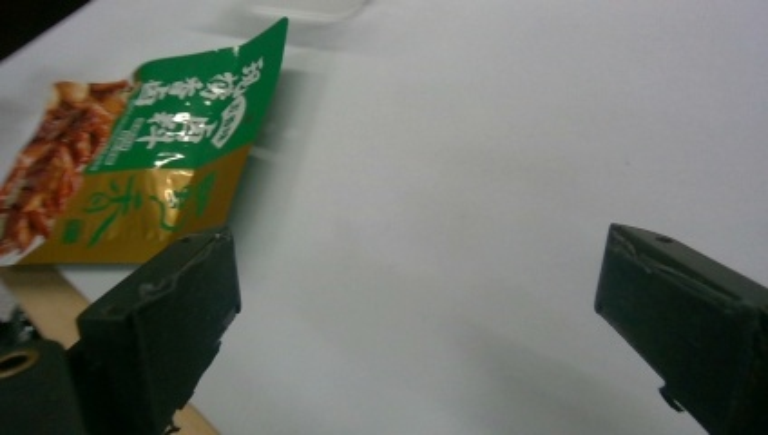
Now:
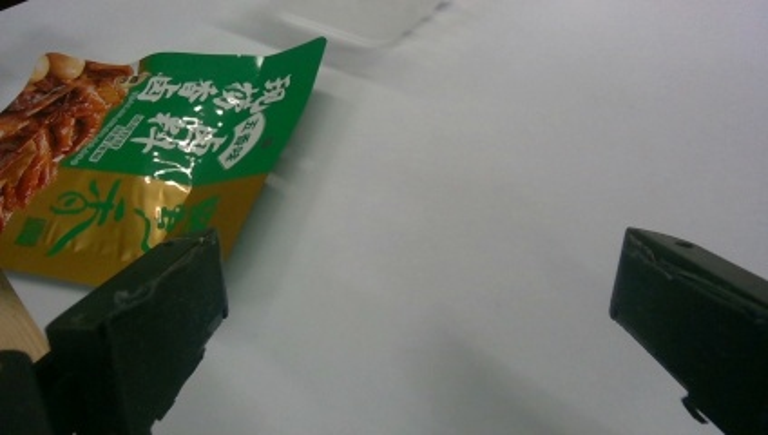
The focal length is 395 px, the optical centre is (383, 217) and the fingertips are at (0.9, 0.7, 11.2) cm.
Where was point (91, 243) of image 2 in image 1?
[120, 231]
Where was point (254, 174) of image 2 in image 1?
[239, 148]
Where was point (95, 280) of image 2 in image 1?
[129, 259]
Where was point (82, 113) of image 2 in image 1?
[93, 127]
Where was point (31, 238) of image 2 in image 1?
[73, 236]
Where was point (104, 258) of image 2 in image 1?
[132, 240]
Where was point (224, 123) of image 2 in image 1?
[213, 111]
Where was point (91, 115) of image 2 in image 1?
[100, 127]
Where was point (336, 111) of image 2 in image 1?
[311, 85]
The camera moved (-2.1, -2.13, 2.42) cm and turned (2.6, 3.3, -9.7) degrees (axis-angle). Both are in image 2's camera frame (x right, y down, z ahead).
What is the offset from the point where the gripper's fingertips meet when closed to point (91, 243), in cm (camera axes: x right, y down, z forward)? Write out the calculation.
In image 1: (120, 231)
Lens distortion: small
With the camera's turn undone = (120, 231) rotated by (-2.6, -3.3, 9.7) degrees = (86, 201)
Shift in y = 201 - 243 = -42 px
Pixels from centre = 201 - 217 = -16 px
Depth = (focal length * move down - pixels from centre * move ahead) / shift = (395 * (-2.13) - (-16) * 2.42) / (-42) = (-841.35 - (-38.72)) / (-42) = -802.63 / (-42) = 19.1 cm
Right of the camera ~ -14.3 cm
Down from the camera ~ 1.3 cm
From the fingertips = (right, down, depth) - fingertips = (-14.3, 1.3, 19.1) - (0.9, 0.7, 11.2) = (-15.2, 0.6, 7.9) cm
Between the fingers? no
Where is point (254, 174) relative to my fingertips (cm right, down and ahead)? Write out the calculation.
In image 1: (239, 148)
Lens distortion: small
With the camera's turn undone = (239, 148) rotated by (-2.6, -3.3, 9.7) degrees = (227, 139)
Shift in y = 139 - 174 = -35 px
Pixels from centre = 139 - 217 = -78 px
Depth = (focal length * move down - pixels from centre * move ahead) / shift = (395 * (-2.13) - (-78) * 2.42) / (-35) = (-841.35 - (-188.76)) / (-35) = -652.59 / (-35) = 18.6 cm
Right of the camera = (x - centre x) * depth / focal length = (254 - 383) * 18.6 / 395 = -6.1 cm
Down from the camera = (y - centre y) * depth / focal length = (174 - 217) * 18.6 / 395 = -2.0 cm
From the fingertips = (right, down, depth) - fingertips = (-6.1, -2.0, 18.6) - (0.9, 0.7, 11.2) = (-7.0, -2.7, 7.4) cm
Between the fingers? no
